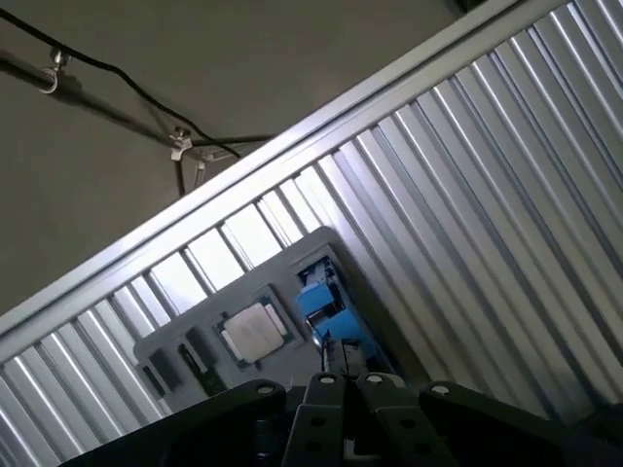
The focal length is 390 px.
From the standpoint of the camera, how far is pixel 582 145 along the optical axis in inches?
13.15

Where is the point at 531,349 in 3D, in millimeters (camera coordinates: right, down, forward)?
(195, 98, 339)

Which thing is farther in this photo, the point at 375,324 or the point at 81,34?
the point at 81,34

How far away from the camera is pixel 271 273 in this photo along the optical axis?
0.331 m

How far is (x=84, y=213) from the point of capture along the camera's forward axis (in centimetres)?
112.2

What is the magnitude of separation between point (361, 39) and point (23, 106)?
0.993 meters

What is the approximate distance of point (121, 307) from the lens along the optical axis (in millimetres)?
341

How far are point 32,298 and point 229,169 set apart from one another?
20.9cm

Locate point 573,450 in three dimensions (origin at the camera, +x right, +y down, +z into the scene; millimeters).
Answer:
(52, 42, 76)

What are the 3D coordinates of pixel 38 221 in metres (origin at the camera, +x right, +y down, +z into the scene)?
(-0.804, -0.052, 1.126)

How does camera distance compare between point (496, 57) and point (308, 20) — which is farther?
point (308, 20)

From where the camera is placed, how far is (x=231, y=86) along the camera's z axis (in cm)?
107.1

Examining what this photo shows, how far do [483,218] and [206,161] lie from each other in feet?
2.609

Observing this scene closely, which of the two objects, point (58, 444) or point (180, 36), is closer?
point (58, 444)

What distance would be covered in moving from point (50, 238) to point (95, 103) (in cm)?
42.0

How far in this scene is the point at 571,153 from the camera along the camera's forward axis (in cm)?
33.4

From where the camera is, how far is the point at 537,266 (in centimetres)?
33.7

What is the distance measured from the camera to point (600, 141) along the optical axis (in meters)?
0.334

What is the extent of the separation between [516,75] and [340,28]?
2.833 feet

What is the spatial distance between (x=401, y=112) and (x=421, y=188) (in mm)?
68

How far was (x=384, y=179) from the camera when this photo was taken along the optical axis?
337 millimetres
